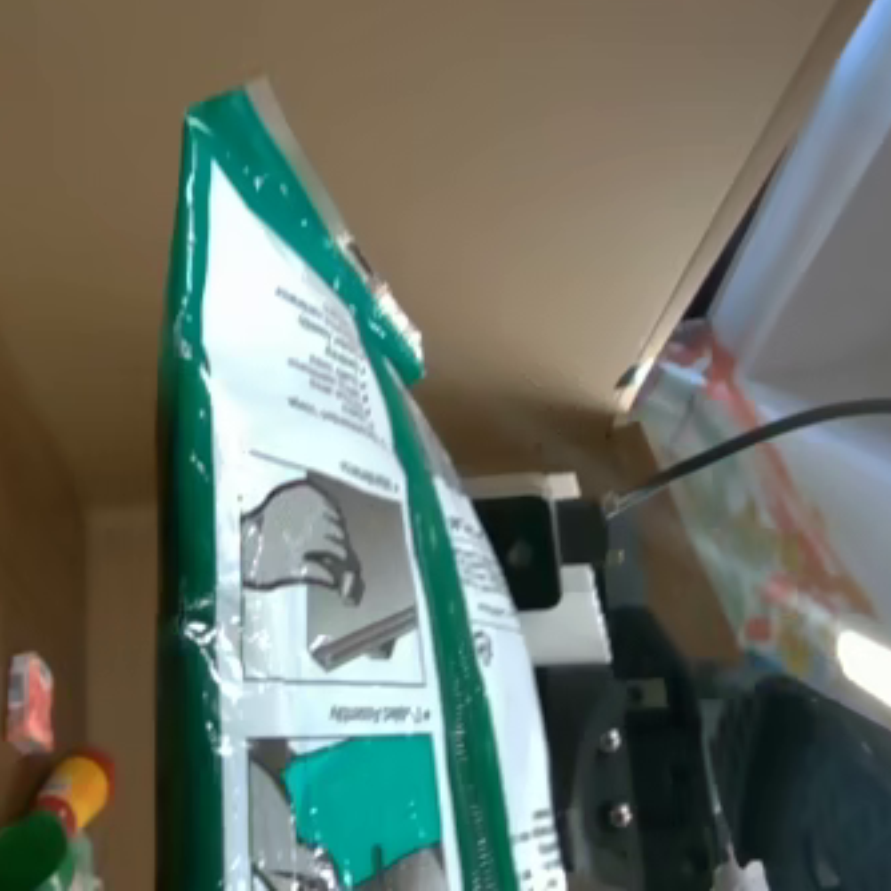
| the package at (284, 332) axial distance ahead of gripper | 3 inches |
